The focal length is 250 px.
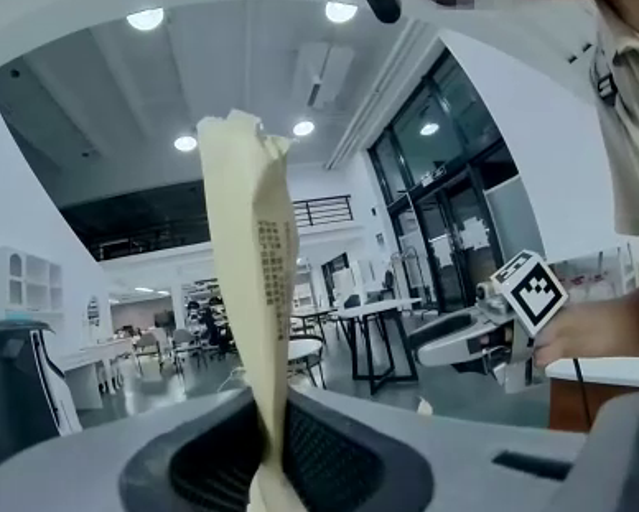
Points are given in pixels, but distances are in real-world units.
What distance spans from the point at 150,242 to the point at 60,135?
13.043 ft

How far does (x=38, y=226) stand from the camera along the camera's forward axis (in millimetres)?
1865

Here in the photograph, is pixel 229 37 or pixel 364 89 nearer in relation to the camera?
pixel 229 37

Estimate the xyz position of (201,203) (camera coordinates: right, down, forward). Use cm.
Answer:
(-390.6, -184.2, 769.2)

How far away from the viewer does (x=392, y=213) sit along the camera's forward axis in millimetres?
6566

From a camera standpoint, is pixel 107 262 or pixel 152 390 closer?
pixel 152 390

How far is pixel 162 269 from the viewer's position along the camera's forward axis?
5.538m

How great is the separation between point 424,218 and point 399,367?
3.801m

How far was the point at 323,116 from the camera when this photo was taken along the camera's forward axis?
636.9cm

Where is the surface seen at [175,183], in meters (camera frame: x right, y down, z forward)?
(-3.946, -2.109, 6.080)

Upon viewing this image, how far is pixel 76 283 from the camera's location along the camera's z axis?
256.6 cm

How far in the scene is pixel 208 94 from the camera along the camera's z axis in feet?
16.784

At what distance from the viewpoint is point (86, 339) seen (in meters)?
2.546

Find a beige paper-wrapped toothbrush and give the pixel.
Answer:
(265,290)

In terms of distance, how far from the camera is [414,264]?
6100 millimetres

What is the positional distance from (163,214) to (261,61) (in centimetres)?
571.5

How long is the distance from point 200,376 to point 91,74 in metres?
6.607

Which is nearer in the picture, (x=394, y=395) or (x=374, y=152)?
(x=394, y=395)
